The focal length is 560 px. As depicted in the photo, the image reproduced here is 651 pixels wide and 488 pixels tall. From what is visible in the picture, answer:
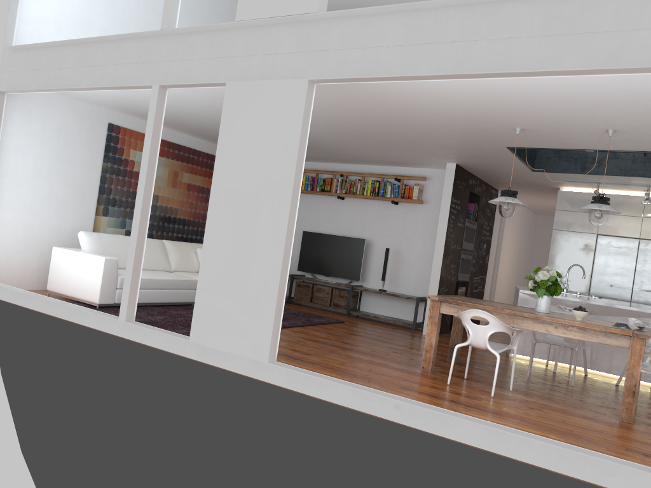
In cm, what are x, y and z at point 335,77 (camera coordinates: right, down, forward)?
(7, -118, 400)

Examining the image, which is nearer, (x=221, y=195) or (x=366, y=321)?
(x=221, y=195)

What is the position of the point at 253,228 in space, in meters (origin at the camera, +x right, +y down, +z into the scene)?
(-0.55, -0.12, 4.27)

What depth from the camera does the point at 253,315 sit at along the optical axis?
4206 mm

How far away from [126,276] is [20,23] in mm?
3752

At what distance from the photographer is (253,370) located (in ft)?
14.1

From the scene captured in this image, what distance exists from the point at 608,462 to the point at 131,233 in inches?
156

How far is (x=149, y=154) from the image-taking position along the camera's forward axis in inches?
194

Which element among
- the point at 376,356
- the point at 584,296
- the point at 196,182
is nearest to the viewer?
the point at 376,356

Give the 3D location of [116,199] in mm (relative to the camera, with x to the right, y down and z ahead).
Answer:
(-2958, -635, 7985)

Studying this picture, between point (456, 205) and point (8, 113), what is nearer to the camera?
point (8, 113)

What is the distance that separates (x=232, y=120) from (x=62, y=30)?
3.98 meters

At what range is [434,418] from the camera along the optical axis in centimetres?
354

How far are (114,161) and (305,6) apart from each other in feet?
15.4

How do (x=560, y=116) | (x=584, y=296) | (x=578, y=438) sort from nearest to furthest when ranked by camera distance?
(x=578, y=438)
(x=560, y=116)
(x=584, y=296)

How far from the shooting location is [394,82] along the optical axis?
15.5ft

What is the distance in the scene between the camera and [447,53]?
368 centimetres

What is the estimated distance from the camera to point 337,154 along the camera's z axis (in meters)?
8.81

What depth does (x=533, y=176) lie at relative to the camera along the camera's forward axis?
829 cm

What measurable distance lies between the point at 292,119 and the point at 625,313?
15.6 feet

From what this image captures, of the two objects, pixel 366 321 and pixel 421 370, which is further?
pixel 366 321

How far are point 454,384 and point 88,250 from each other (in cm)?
452

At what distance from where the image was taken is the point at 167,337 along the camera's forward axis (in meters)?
4.78
